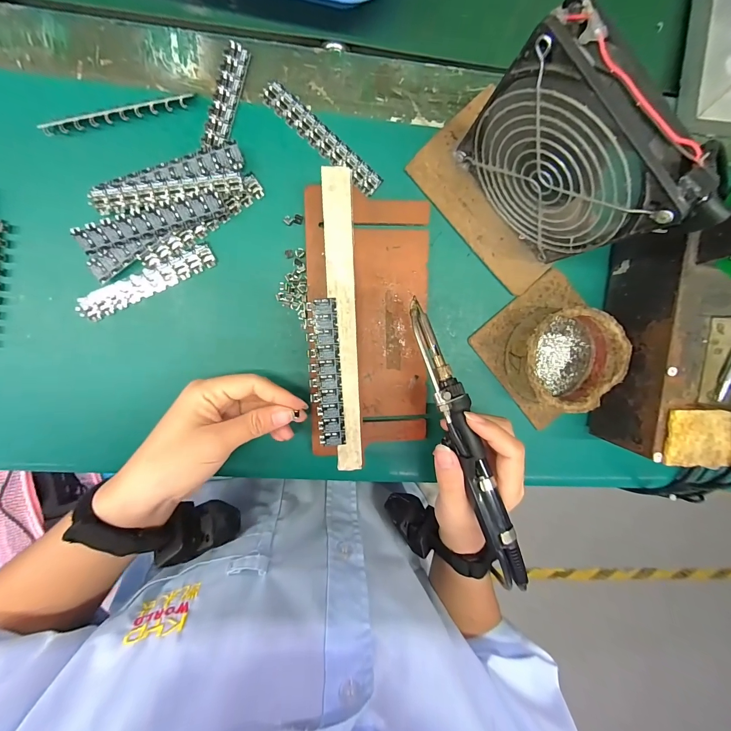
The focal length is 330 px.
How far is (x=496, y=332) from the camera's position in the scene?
0.292 metres

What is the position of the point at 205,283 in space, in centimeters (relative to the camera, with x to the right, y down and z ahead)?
(-12.9, -6.7, 26.9)

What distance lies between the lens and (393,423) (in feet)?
0.951

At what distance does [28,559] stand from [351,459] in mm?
233

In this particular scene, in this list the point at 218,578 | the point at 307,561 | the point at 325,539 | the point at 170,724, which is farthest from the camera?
the point at 325,539

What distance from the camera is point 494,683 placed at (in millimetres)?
264

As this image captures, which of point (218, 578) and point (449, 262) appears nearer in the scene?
point (218, 578)

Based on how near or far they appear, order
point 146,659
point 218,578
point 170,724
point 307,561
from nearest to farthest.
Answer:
1. point 170,724
2. point 146,659
3. point 218,578
4. point 307,561

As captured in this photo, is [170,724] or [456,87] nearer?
[170,724]

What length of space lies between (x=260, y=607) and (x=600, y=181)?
320 millimetres

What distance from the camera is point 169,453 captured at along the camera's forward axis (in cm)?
21.3

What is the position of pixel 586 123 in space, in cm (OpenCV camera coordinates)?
(11.3, -12.3, 17.0)

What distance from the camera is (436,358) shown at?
248 mm

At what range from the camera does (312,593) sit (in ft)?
0.729

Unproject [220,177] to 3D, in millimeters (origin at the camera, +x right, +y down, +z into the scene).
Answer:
(-110, -143, 252)

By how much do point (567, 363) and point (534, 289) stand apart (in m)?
0.072

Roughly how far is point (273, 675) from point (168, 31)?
43.7 cm

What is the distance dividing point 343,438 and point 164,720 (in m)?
0.167

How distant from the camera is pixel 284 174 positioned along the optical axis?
26.5 centimetres

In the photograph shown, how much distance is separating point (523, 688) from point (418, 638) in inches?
5.52

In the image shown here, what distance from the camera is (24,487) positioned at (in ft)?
1.514

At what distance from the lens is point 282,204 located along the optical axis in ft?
0.873

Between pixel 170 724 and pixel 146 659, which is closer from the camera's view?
pixel 170 724
